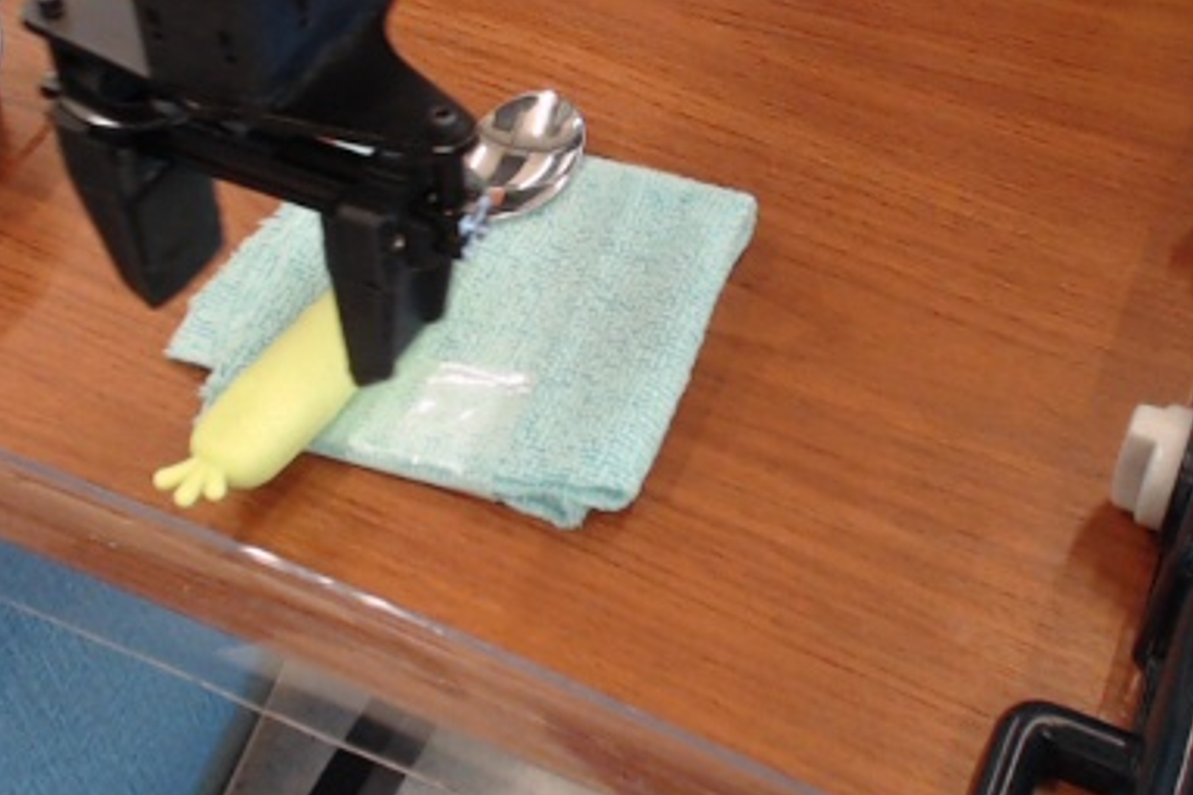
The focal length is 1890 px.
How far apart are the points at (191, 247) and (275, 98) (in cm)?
7.3
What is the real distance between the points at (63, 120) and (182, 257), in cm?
4.6
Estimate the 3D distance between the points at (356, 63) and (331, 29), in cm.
0.9
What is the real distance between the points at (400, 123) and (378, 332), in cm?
4.7
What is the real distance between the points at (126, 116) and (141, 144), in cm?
0.8
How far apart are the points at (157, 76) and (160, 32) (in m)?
0.012
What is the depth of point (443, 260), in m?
0.385
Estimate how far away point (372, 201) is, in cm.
35.2
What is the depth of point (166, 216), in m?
0.400
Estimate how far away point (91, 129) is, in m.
0.376
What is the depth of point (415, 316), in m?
0.391
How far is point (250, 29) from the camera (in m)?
0.339
